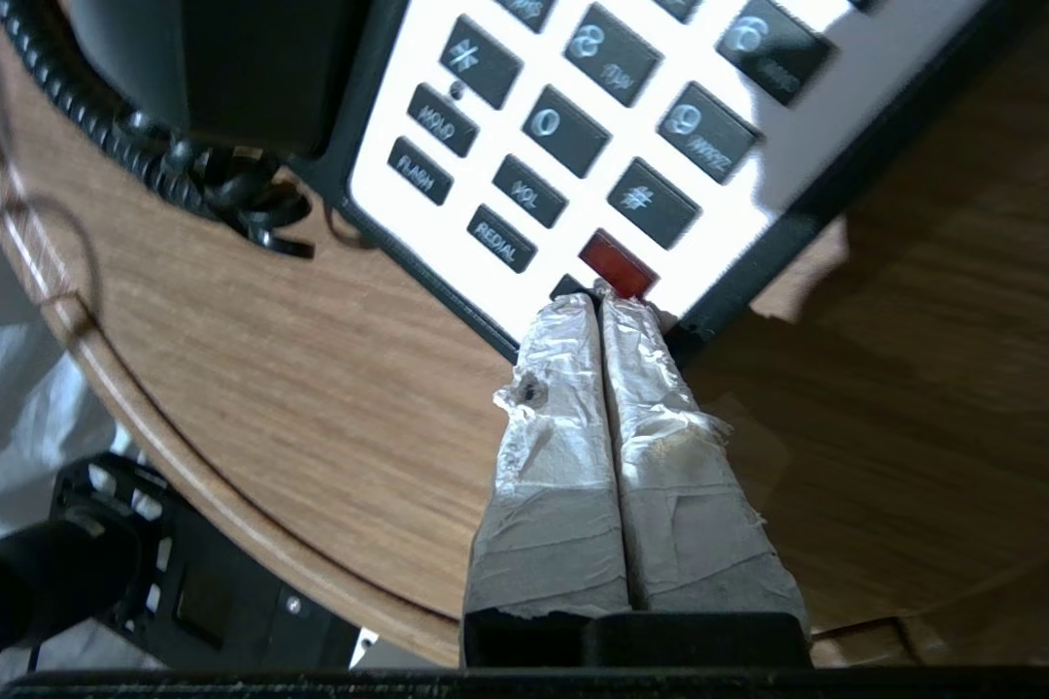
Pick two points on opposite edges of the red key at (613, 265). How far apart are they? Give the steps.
Actual span: about 1.5 cm
Edges: (587, 243), (647, 293)
Span in the image = sqrt((647 - 587)^2 + (293 - 243)^2) = 78 px
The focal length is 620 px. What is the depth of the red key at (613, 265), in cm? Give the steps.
Distance from the camera = focal length * actual span / span in the image = 620 * 1.5 / 78 = 11.9 cm
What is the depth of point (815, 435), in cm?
14.8
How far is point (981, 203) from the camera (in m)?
0.117
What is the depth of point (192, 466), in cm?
24.9
